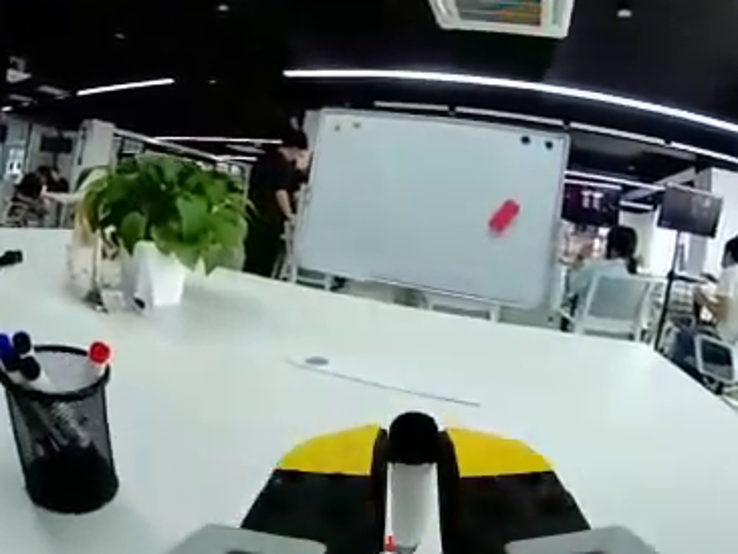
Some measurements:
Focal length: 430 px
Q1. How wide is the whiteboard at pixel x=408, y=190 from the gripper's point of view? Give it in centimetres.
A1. about 58.7 centimetres

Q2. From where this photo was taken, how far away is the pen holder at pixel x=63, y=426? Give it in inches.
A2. about 7.3 inches

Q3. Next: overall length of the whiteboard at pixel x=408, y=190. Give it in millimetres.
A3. about 885 millimetres

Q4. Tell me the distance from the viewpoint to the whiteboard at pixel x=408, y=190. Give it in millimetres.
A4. about 1463 millimetres

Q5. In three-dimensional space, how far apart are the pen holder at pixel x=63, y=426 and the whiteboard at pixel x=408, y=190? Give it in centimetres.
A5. about 133.3 centimetres

